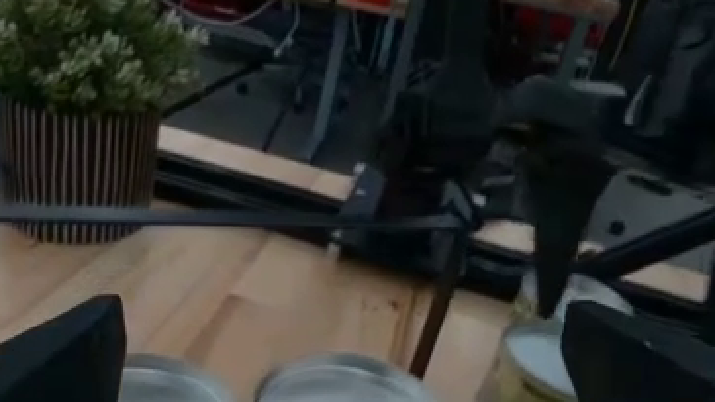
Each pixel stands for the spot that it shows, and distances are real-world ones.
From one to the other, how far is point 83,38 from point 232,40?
3273 millimetres

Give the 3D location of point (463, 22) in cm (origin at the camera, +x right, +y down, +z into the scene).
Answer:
(8.0, -13.7, 50.2)

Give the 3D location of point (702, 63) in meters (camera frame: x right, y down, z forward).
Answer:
(0.149, -0.059, 0.291)

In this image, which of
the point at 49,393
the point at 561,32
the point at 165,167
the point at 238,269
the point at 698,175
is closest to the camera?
the point at 49,393

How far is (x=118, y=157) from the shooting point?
1.634 feet

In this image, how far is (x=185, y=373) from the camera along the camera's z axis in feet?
0.673

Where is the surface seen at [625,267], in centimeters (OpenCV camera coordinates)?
(23.0, 5.8, 56.6)

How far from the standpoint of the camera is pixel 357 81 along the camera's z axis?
364.2 centimetres

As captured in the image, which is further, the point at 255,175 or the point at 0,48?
the point at 255,175

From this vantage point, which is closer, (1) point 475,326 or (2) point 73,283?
(2) point 73,283

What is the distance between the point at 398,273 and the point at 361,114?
2.996 metres

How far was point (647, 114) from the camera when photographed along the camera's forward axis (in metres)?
0.301

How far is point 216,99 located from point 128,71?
3.096 m

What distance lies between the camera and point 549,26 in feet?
9.138

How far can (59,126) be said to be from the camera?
464 mm

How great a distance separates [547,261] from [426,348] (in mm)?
69

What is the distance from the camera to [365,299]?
54.3 centimetres

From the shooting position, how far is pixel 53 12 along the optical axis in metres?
0.442

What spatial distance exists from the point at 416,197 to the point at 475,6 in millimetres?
157

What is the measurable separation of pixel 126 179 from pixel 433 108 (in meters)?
0.256

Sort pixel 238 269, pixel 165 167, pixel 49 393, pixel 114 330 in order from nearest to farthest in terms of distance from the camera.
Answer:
pixel 49 393
pixel 114 330
pixel 238 269
pixel 165 167

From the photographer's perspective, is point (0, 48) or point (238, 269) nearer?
point (0, 48)

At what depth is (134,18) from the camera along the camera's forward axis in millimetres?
467
